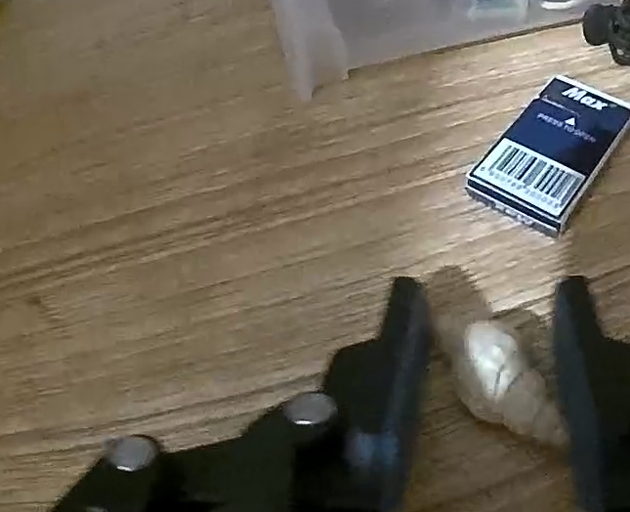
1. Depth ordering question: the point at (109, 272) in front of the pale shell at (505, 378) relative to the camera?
No.
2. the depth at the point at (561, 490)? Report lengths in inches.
~4.1 inches.
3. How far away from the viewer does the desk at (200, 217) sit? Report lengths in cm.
~16.2 centimetres.
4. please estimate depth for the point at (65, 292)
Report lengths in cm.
~15.8 centimetres.
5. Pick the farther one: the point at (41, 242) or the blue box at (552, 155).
The point at (41, 242).
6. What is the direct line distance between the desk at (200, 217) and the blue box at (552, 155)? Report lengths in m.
~0.095 metres.
